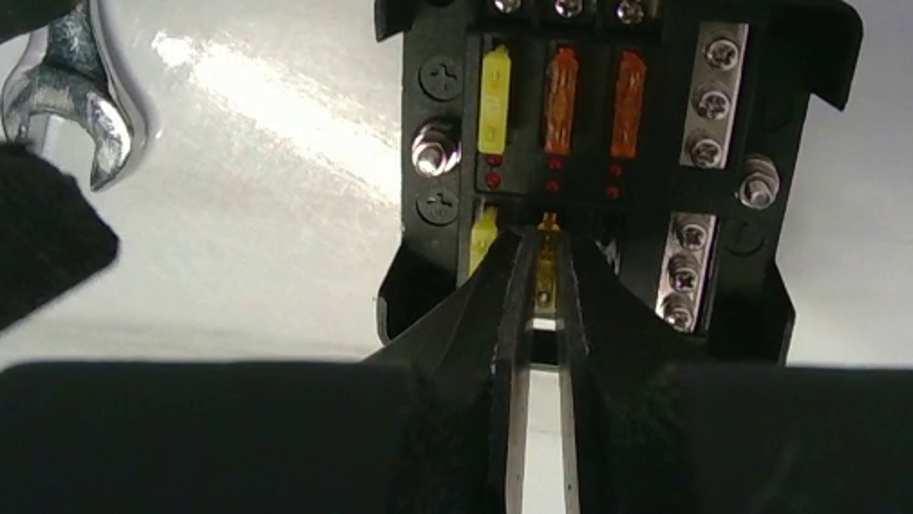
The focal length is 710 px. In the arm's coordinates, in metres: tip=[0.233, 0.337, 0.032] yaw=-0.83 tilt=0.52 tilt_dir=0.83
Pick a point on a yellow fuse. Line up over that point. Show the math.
Yellow fuse: at (494, 66)
Where the gripper would land: (532, 236)
Gap right in the picture ~ -0.007 m
Gap up in the picture ~ 0.037 m
Picture right, in the arm's axes = (cos(yaw), sin(yaw)) = (cos(-0.83), sin(-0.83)) = (0.675, -0.738)
Picture up, in the arm's axes = (-sin(yaw), cos(yaw)) = (0.738, 0.675)
Move = gap right * picture right + gap up * picture up = -0.007 * (0.675, -0.738) + 0.037 * (0.738, 0.675) = (0.023, 0.030) m
Goal = tip + move = (0.233, 0.337) + (0.023, 0.030) = (0.256, 0.367) m
Length of the move = sqrt(0.023**2 + 0.030**2) = 0.038 m
Lined up before moving (within 0.02 m)? 0.038 >= 0.02, so no
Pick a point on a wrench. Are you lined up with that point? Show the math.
Wrench: at (65, 71)
Where the gripper would land: (532, 236)
Gap right in the picture ~ -0.113 m
Gap up in the picture ~ 0.030 m
Picture right, in the arm's axes = (cos(yaw), sin(yaw)) = (cos(-0.83), sin(-0.83)) = (0.675, -0.738)
Picture up, in the arm's axes = (-sin(yaw), cos(yaw)) = (0.738, 0.675)
Move = gap right * picture right + gap up * picture up = -0.113 * (0.675, -0.738) + 0.030 * (0.738, 0.675) = (-0.054, 0.104) m
Goal = tip + move = (0.233, 0.337) + (-0.054, 0.104) = (0.179, 0.441) m
Length of the move = sqrt((-0.054)**2 + 0.104**2) = 0.117 m
Lined up (within 0.02 m)? 0.117 >= 0.02, so no
